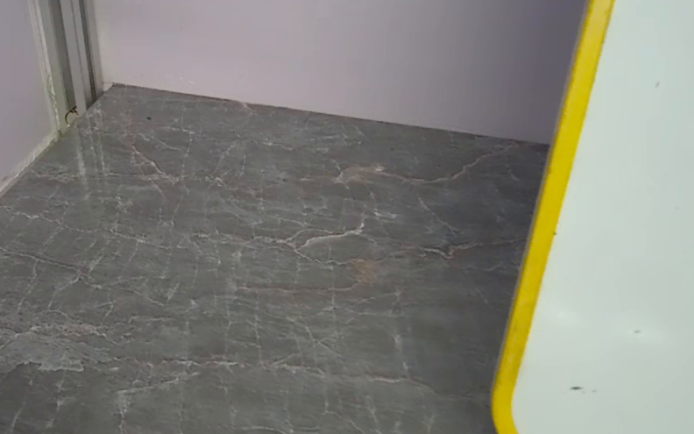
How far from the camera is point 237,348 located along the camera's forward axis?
261mm

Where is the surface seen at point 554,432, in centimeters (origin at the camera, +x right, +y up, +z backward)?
(6.7, -7.0, -21.9)

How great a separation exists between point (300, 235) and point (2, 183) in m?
0.22

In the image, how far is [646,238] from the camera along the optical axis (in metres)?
0.21

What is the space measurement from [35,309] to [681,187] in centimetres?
25.2

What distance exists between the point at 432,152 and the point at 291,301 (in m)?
0.17

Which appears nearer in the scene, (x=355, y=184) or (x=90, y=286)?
(x=90, y=286)

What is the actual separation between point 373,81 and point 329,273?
171 mm

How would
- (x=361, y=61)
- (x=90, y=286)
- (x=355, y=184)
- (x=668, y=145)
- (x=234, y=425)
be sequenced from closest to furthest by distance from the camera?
(x=668, y=145) < (x=234, y=425) < (x=90, y=286) < (x=355, y=184) < (x=361, y=61)

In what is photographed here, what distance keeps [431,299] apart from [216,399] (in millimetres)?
119

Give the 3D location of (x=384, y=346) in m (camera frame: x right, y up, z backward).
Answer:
(0.015, -0.056, -0.276)

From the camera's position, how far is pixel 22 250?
0.29m

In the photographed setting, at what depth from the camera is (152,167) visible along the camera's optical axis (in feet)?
1.21

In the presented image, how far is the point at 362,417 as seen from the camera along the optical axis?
0.24m

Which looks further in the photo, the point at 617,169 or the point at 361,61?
the point at 361,61

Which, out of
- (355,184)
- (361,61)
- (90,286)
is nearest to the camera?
(90,286)

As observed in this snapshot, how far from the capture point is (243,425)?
0.754 ft

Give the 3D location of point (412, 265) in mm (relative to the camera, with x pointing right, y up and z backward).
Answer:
(30, -25, -325)

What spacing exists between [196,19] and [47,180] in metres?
0.16

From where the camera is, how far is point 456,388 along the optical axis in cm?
26.4

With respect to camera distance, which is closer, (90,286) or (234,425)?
(234,425)

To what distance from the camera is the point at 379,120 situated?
445 mm

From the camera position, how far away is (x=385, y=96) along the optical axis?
0.44 meters
